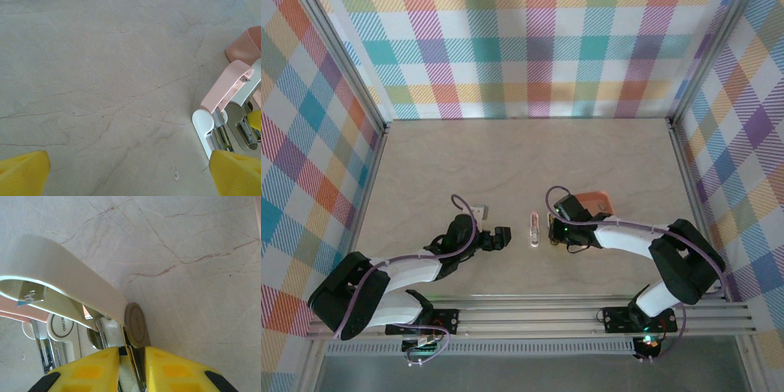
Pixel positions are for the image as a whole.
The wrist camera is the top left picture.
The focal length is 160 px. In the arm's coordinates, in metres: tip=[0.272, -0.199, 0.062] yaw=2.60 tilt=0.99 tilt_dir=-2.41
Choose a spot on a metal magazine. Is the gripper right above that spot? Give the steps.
Metal magazine: pixel (246, 129)
Where the gripper would land: (106, 165)
Error right in the image ≈ 0.170 m
Error up in the image ≈ 0.044 m
Image right, in the arm's axes = (cos(yaw), sin(yaw)) = (cos(2.60), sin(2.60)) = (-0.857, 0.516)
Image up, in the arm's axes = (-sin(yaw), cos(yaw)) = (-0.516, -0.857)
Move = error right × image right + error up × image up = 0.170 × (-0.857, 0.516) + 0.044 × (-0.516, -0.857) = (-0.168, 0.050) m
New position = tip + move = (0.272, -0.199) + (-0.168, 0.050) = (0.104, -0.149) m
Distance to move = √((-0.168)² + 0.050²) = 0.175 m
Lined up (within 0.02 m)? 0.175 ≥ 0.02, so no
